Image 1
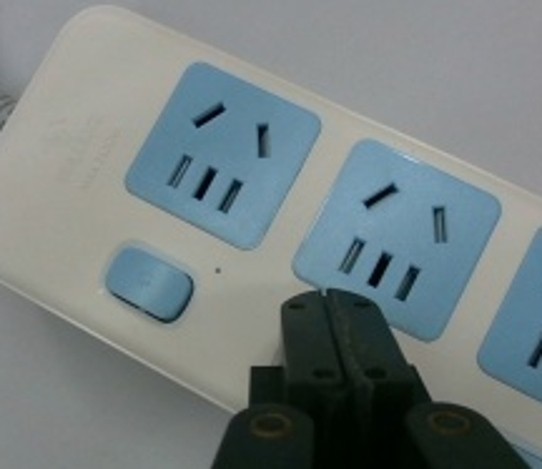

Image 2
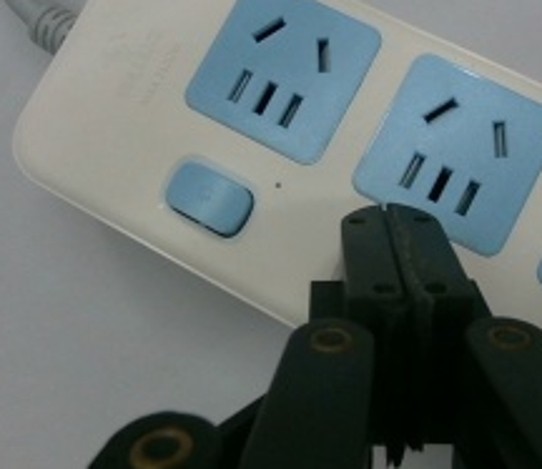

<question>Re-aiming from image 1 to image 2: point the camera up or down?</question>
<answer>down</answer>
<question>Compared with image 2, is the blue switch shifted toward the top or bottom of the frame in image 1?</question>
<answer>bottom</answer>
